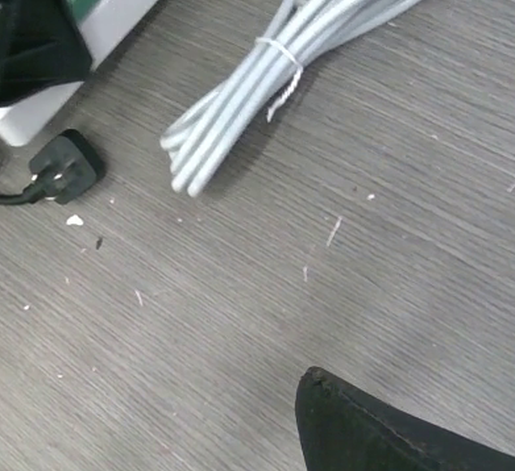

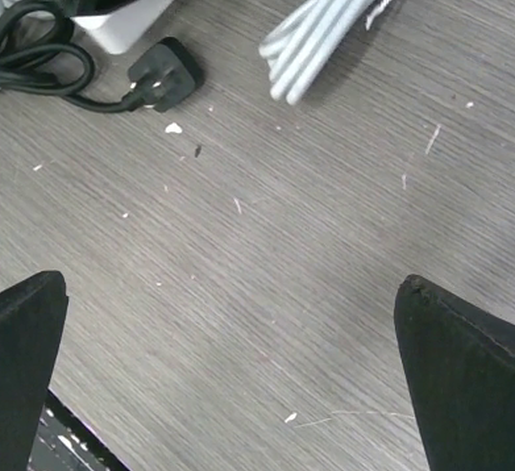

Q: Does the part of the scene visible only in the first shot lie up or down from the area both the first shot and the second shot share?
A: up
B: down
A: A
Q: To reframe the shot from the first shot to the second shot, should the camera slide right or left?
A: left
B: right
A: A
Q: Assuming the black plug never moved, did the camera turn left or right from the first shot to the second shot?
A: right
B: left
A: B
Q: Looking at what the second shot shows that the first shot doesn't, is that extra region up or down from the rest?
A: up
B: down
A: B
